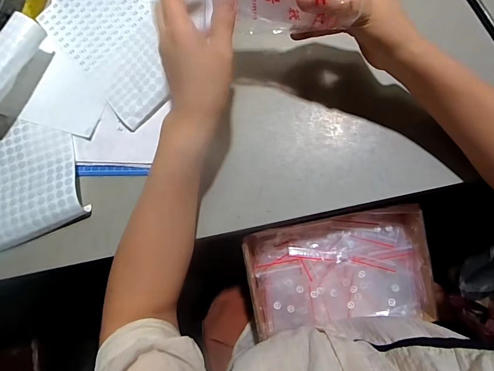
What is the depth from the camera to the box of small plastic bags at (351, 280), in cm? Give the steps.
Edges: (249, 287), (430, 258)
True size across the view ≈ 25.7 cm
Apparent size = √((430 − 249)² + (287 − 258)²) = 183 px
Focal length ≈ 320 px
Depth = focal length × true size / apparent size = 320 × 25.7 / 183 = 44.9 cm
